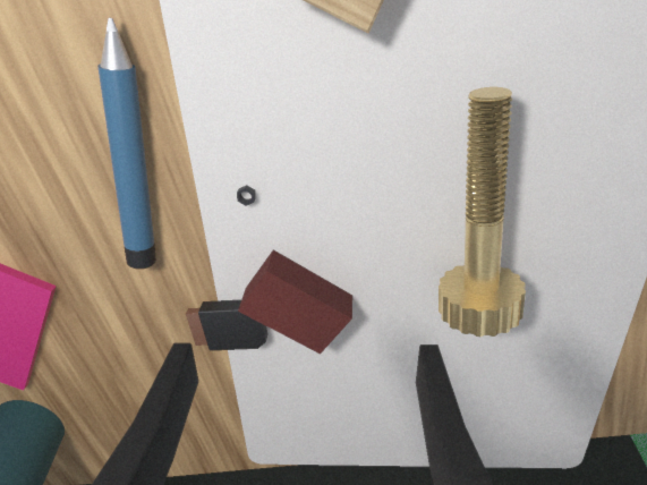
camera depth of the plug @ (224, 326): 0.34 m
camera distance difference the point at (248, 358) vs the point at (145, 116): 0.08 m
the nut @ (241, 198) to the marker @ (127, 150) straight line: 0.06 m
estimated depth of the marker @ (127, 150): 0.28 m
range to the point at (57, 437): 0.40 m
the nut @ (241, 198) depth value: 0.30 m
